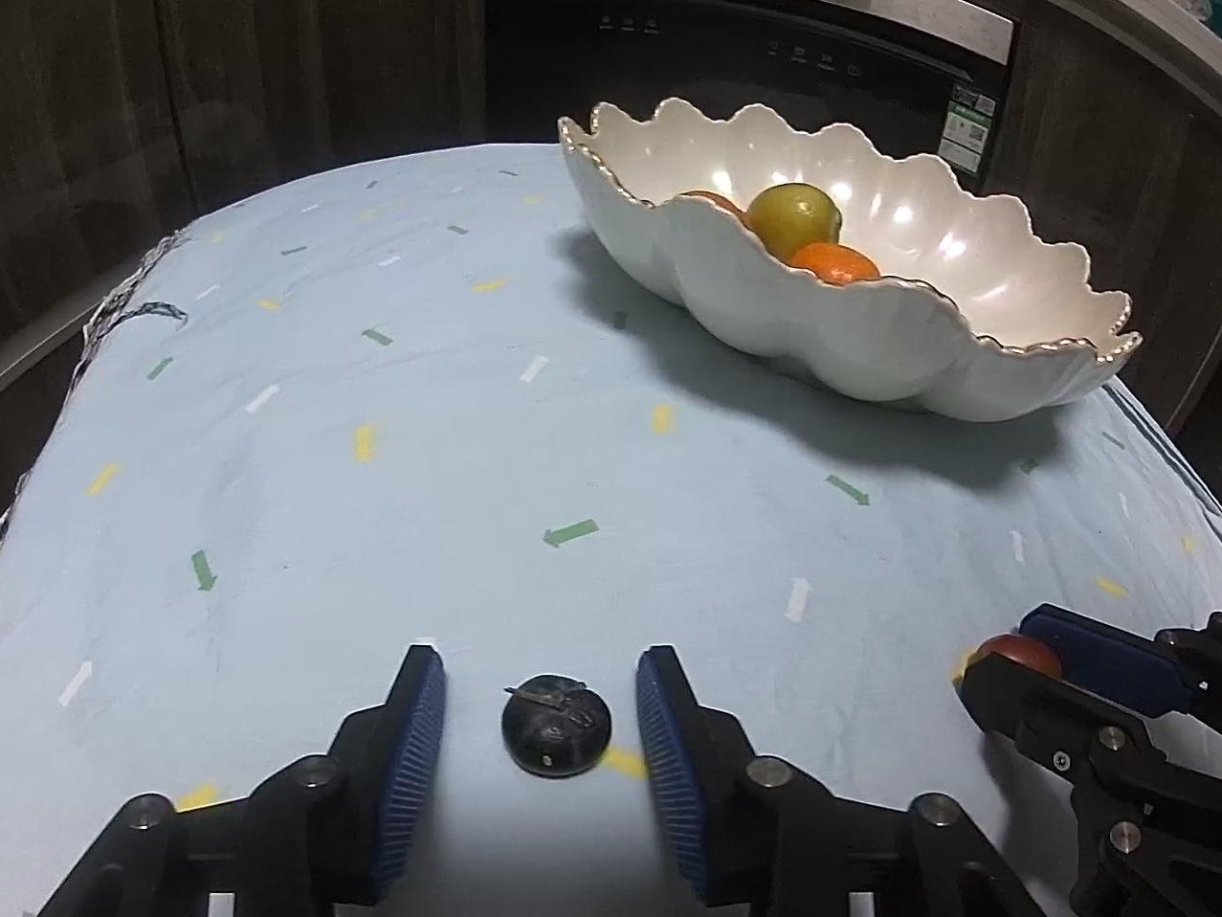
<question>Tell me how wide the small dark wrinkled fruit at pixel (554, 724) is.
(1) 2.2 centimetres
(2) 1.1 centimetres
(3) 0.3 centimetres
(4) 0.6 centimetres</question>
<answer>(1)</answer>
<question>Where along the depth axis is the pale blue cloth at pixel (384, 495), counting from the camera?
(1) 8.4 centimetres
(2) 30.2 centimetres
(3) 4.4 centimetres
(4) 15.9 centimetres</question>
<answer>(4)</answer>
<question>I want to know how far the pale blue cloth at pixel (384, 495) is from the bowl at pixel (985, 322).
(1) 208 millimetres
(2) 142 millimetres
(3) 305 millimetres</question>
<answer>(3)</answer>
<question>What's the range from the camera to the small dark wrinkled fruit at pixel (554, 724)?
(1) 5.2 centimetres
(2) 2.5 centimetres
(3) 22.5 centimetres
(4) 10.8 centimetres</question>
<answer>(4)</answer>
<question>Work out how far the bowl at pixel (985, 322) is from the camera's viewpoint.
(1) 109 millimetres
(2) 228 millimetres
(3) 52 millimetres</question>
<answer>(2)</answer>
